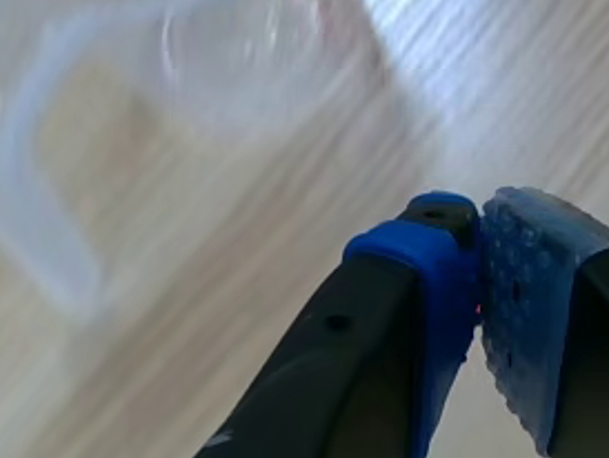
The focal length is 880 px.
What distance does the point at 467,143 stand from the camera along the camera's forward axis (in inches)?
9.68

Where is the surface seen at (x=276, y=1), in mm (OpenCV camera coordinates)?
(-8, -72, 275)

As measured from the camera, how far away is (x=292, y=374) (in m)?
0.084

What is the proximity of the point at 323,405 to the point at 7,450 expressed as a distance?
194mm

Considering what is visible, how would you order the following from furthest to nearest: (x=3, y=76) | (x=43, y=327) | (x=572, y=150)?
(x=3, y=76) > (x=43, y=327) > (x=572, y=150)

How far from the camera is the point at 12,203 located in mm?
274

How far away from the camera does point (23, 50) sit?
0.957 feet

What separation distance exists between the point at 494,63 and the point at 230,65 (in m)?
0.081

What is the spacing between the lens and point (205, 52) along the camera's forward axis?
0.275 meters

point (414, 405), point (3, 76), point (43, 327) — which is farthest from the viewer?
point (3, 76)

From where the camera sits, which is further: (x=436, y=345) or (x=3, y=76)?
(x=3, y=76)

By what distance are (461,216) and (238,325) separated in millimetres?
137

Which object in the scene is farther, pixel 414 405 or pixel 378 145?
pixel 378 145

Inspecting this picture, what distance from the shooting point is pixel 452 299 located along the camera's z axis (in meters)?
0.113

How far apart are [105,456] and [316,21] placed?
13.9 centimetres

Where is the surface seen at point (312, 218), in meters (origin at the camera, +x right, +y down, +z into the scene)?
(0.003, -0.003, 0.250)

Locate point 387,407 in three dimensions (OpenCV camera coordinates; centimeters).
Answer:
(0.9, 2.0, 9.6)

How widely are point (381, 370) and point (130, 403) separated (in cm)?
16.7

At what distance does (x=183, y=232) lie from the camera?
25.8 cm

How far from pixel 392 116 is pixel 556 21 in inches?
2.24

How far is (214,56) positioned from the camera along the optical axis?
273mm

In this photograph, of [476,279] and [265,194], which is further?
[265,194]

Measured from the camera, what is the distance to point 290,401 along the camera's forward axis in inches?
3.18
